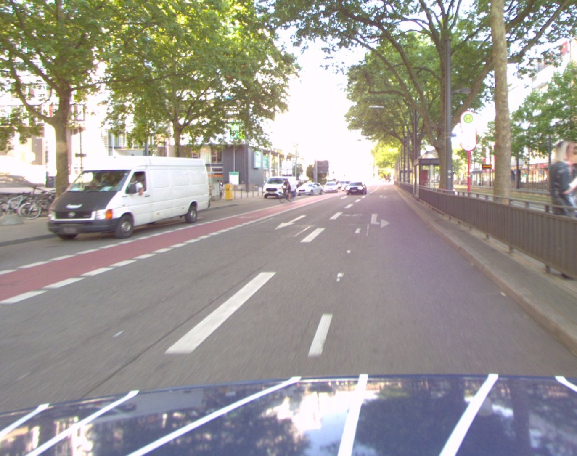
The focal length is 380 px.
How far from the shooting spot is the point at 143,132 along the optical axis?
3445cm

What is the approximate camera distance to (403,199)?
27.0m

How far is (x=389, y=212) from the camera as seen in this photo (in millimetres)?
17420

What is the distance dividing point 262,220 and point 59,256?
310 inches

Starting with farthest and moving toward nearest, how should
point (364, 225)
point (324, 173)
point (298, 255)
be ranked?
1. point (324, 173)
2. point (364, 225)
3. point (298, 255)

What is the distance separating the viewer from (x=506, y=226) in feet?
20.4

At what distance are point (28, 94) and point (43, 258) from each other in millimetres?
16527

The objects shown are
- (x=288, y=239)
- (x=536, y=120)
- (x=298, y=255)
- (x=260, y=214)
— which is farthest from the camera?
(x=536, y=120)

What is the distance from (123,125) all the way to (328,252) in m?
26.9

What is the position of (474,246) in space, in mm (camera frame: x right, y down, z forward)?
(3943, 408, 7527)

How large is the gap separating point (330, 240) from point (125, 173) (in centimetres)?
653

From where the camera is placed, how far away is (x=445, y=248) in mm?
8223

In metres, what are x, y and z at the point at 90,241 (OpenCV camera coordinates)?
(-5.67, 0.29, 13.03)

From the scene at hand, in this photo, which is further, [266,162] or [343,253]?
[266,162]

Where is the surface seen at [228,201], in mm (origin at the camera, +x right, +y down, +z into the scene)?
(-4164, -2153, 30815)

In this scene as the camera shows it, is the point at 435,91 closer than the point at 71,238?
No

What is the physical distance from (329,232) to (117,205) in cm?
605

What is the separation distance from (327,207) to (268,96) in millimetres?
10554

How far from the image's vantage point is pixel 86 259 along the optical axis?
980cm

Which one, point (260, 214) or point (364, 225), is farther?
point (260, 214)

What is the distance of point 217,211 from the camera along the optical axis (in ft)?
76.5

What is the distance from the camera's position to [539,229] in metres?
4.87

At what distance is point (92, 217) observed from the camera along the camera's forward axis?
11518 millimetres
